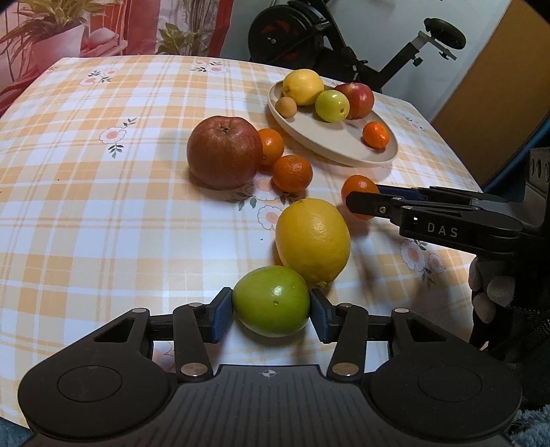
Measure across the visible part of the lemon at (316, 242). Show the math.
Physical size: about 5.6 cm
Edge pixels: (281, 213), (345, 265)
Size in the image = sqrt((345 - 281)^2 + (265 - 213)^2) = 82 px
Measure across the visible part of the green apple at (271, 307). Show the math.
Physical size: about 4.0 cm
Edge pixels: (267, 266), (274, 337)
Size in the image = sqrt((274 - 267)^2 + (337 - 266)^2) = 71 px
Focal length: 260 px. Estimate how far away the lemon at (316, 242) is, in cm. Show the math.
Distance from the camera = focal length * physical size / size in the image = 260 * 5.6 / 82 = 17.8 cm
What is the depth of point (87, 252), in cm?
16.0
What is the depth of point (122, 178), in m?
0.202
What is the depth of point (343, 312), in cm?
10.6
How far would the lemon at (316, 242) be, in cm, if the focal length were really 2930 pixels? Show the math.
Distance from the camera = focal length * physical size / size in the image = 2930 * 5.6 / 82 = 200.1 cm
